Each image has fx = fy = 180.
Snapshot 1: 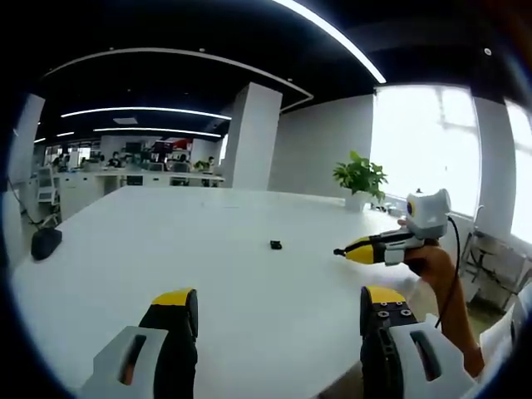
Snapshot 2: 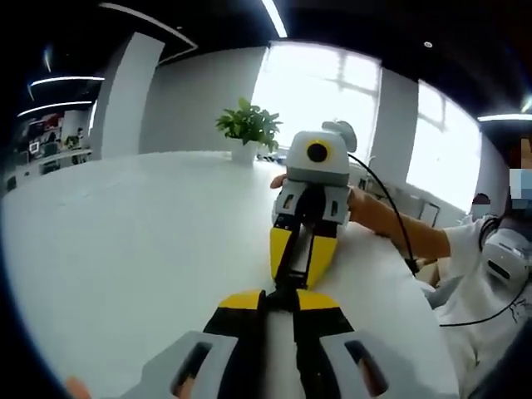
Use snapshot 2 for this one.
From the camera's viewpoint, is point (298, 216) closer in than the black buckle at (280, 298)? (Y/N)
N
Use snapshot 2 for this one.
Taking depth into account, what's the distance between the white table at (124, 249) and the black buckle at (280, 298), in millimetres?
150 mm
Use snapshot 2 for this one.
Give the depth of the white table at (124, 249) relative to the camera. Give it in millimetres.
121 mm
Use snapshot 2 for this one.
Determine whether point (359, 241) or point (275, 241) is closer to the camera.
Point (275, 241)
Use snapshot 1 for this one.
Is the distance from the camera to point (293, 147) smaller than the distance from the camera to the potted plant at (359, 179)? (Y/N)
N
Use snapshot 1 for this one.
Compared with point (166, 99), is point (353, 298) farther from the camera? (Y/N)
N
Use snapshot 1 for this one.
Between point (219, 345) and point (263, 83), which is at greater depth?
Point (263, 83)
